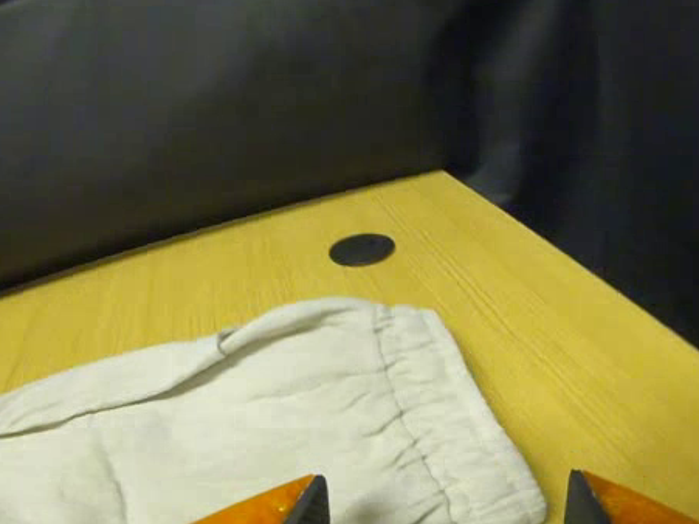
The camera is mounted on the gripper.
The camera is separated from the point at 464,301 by 33 centimetres.
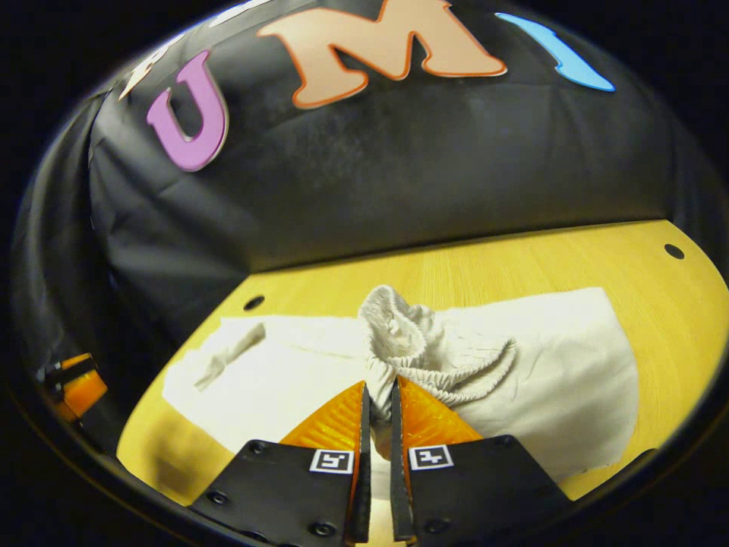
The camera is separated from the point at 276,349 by 26 centimetres.
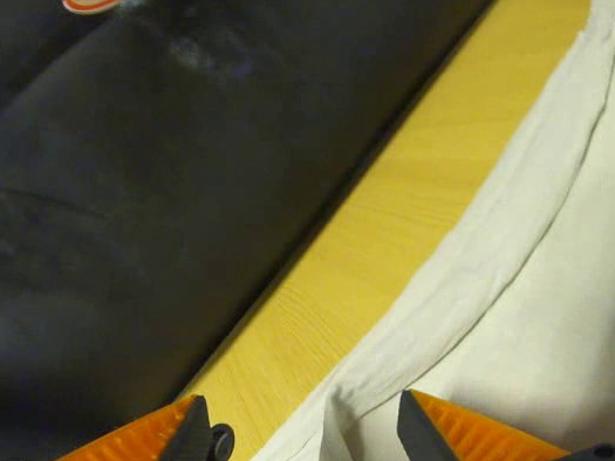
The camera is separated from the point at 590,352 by 12 centimetres.
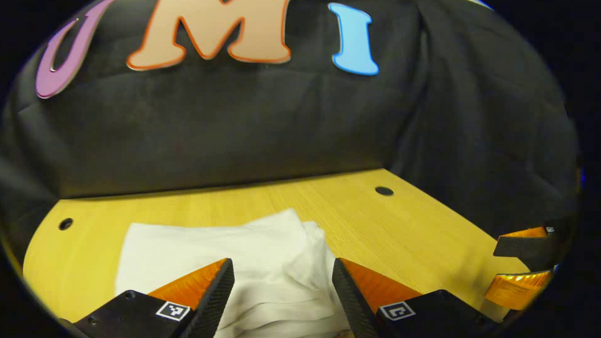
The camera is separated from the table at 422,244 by 32 centimetres.
